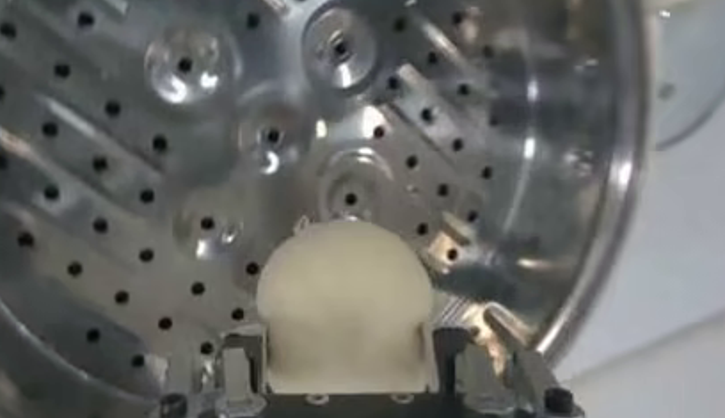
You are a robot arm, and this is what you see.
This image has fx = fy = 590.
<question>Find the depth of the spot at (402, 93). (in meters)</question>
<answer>0.287</answer>
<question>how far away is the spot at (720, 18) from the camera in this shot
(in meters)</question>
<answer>0.530</answer>
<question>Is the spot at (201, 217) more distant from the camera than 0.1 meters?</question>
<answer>yes</answer>
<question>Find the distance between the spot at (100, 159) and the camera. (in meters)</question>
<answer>0.243</answer>
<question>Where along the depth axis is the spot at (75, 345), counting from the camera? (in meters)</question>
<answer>0.255</answer>
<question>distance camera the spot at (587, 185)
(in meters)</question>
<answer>0.278</answer>
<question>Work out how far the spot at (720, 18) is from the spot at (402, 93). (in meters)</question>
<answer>0.395</answer>
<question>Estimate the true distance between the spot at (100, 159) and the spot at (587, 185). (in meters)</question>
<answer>0.217</answer>
